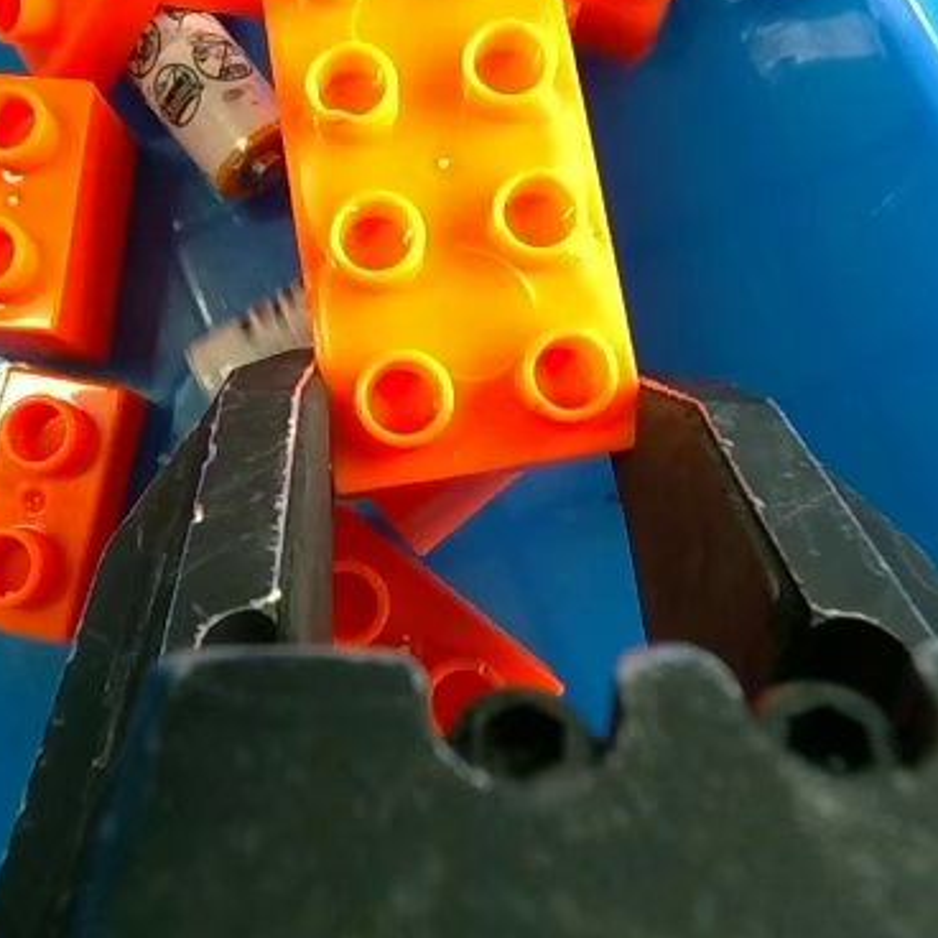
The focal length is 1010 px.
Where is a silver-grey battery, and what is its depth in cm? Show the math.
Pixel: (200, 82)
Opposite edges: (150, 20), (277, 180)
Span in the image = √((277 − 150)² + (180 − 20)²) = 204 px
Physical span ≈ 2.4 cm
Distance from the camera = focal length × physical span ÷ span in the image = 1010 × 2.4 ÷ 204 = 11.9 cm
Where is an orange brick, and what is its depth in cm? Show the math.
Pixel: (444, 184)
Opposite edges: (295, 205), (592, 158)
Span in the image = √((592 − 295)² + (205 − 158)²) = 301 px
Physical span ≈ 3.0 cm
Distance from the camera = focal length × physical span ÷ span in the image = 1010 × 3.0 ÷ 301 = 10.1 cm
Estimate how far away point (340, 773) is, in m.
0.055
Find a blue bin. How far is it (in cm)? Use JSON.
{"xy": [913, 172], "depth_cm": 13.0}
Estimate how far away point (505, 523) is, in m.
0.111
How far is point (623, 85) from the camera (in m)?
0.130
